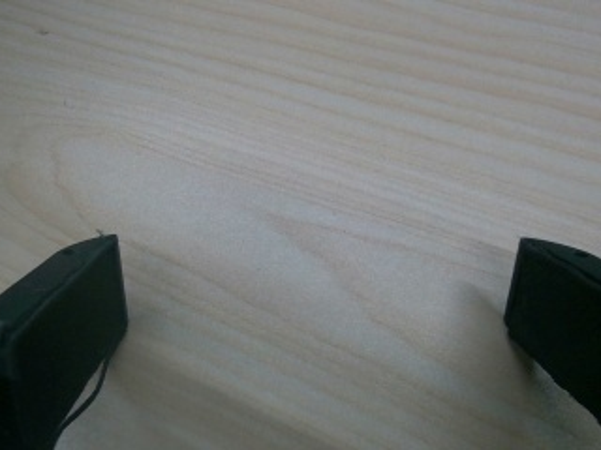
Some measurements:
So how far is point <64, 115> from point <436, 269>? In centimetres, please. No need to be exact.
Close to 12 centimetres.
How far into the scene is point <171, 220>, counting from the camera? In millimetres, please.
109 millimetres.
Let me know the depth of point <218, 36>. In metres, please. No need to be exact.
Estimated at 0.14 metres.
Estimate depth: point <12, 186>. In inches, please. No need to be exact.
Point <12, 186> sits about 4 inches away.
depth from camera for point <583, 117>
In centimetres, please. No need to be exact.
The depth is 13 centimetres.
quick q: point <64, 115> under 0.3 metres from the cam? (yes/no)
Yes
